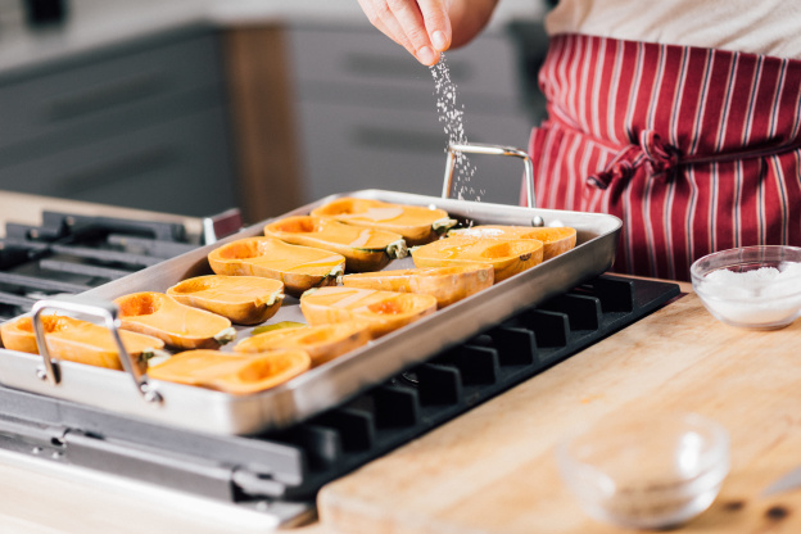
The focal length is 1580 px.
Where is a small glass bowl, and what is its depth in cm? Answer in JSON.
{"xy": [646, 469], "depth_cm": 110.0}
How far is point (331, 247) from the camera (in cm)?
138.3
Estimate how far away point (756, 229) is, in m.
1.522
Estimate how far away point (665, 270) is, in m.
1.563
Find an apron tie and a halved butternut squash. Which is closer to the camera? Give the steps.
Apron tie: pixel (638, 158), depth: about 153.5 cm
Halved butternut squash: pixel (232, 370), depth: about 116.6 cm
Depths: 116.6 < 153.5
Closer to the camera: halved butternut squash
